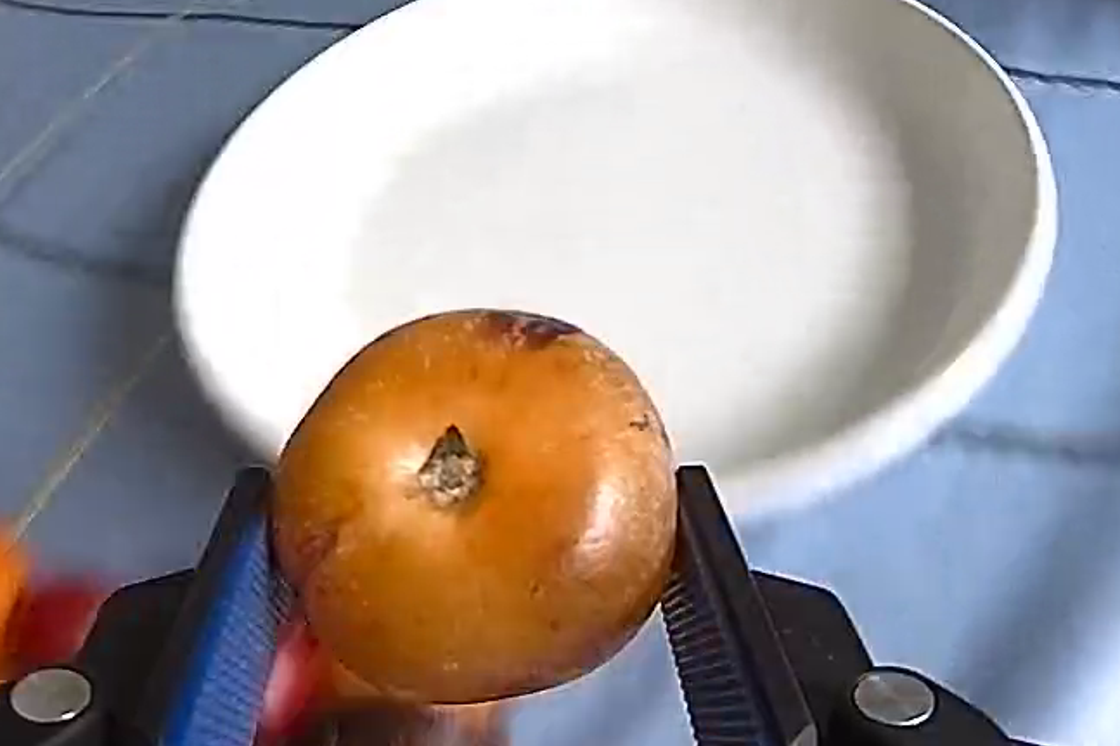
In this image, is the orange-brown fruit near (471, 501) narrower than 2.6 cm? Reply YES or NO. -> NO
